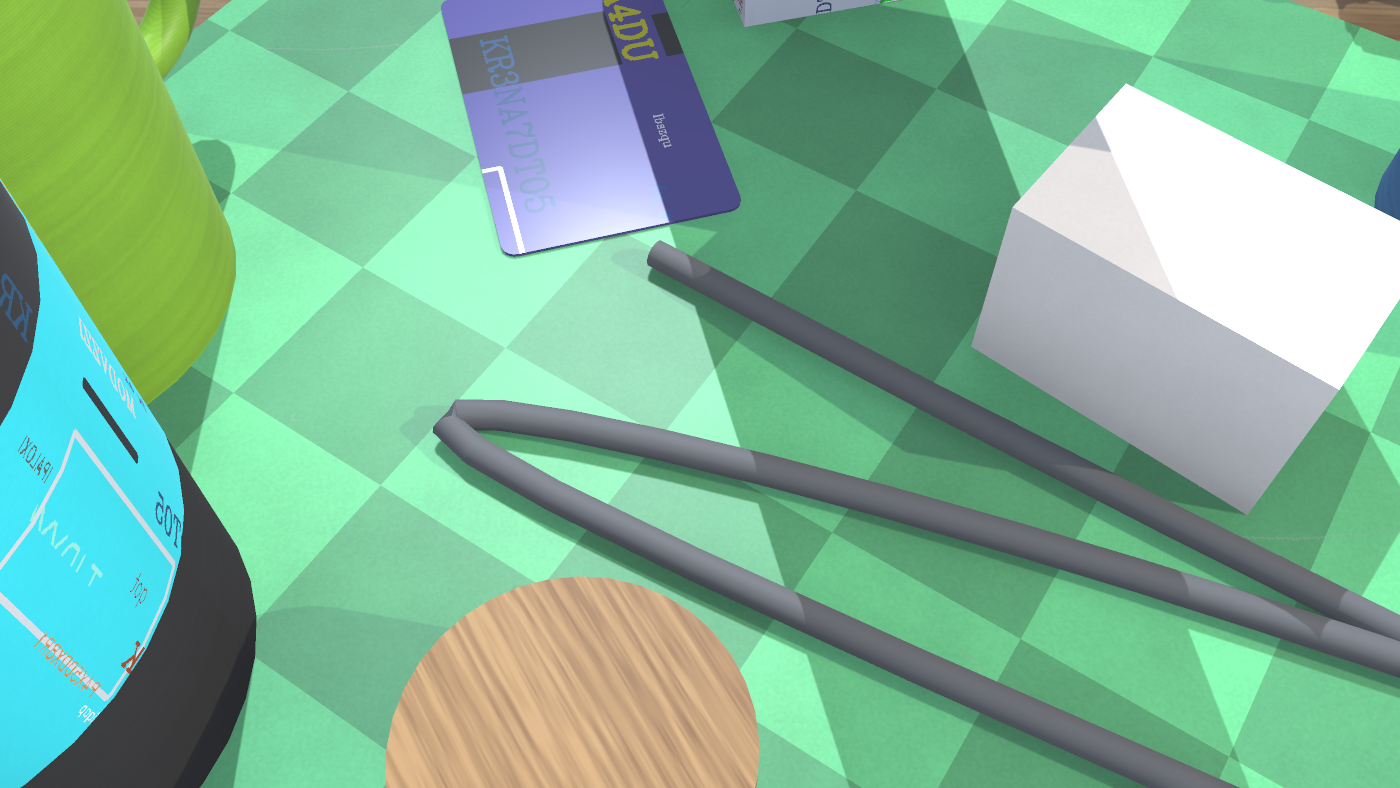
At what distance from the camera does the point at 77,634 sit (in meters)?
0.172

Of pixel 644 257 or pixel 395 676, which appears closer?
pixel 395 676

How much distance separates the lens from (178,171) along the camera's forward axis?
9.72 inches

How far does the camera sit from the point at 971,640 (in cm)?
23.2

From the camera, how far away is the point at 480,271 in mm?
279

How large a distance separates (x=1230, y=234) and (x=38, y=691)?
0.200m

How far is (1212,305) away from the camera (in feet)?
0.722

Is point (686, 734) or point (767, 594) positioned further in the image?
point (767, 594)

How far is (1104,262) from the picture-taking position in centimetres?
22.6

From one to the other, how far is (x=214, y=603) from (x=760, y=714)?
0.093 metres

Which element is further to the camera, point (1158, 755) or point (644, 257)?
point (644, 257)

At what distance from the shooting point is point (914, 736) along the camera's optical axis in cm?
22.2

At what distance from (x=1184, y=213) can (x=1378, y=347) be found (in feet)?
0.224

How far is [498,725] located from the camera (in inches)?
7.46

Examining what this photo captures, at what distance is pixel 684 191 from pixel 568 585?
117 millimetres

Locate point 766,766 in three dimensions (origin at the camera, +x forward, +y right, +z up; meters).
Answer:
(0.219, 0.011, -0.063)

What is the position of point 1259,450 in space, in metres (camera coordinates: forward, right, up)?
(0.232, 0.100, -0.010)
